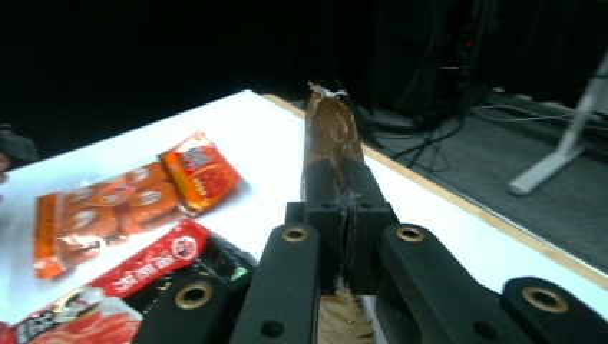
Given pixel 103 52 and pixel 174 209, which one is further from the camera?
pixel 103 52

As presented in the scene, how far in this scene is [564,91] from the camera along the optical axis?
1.691 metres

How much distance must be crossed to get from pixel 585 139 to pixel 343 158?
1958 millimetres

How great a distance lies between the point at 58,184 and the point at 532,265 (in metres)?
0.666

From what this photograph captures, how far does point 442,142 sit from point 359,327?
1668 mm

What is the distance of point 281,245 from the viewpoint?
68 mm

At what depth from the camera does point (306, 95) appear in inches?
67.89

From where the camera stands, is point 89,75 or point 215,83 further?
point 215,83

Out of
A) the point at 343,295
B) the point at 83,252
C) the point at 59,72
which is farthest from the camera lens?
the point at 59,72

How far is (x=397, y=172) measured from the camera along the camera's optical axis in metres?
0.452

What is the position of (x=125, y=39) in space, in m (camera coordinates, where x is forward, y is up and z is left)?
(1.093, 0.467, 0.628)

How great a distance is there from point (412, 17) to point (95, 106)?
129.1cm

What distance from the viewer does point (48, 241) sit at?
1.225 ft

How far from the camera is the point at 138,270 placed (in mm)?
329

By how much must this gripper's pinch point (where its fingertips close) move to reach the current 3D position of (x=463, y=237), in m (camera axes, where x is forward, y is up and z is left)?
(0.239, -0.068, -0.173)

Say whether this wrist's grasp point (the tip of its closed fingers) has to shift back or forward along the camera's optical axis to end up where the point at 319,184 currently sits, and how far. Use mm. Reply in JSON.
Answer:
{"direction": "back", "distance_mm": 19}

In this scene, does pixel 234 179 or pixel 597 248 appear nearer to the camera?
pixel 234 179

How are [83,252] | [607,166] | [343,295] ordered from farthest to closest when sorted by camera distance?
1. [607,166]
2. [83,252]
3. [343,295]

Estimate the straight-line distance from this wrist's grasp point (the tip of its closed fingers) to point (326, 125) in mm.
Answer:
26

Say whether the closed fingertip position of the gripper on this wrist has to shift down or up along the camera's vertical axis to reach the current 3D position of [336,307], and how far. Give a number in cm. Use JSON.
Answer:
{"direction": "down", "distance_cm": 3.8}

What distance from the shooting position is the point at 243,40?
4.482 feet

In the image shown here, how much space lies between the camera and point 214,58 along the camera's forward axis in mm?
1321

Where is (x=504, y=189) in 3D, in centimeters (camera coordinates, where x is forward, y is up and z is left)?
(130.0, -7.7, -84.2)

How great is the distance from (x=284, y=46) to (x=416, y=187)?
4.193 ft

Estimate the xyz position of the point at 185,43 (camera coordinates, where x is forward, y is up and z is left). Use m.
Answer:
(1.224, 0.505, 0.464)

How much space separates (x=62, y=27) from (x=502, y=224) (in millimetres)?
1282

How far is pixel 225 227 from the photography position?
397 millimetres
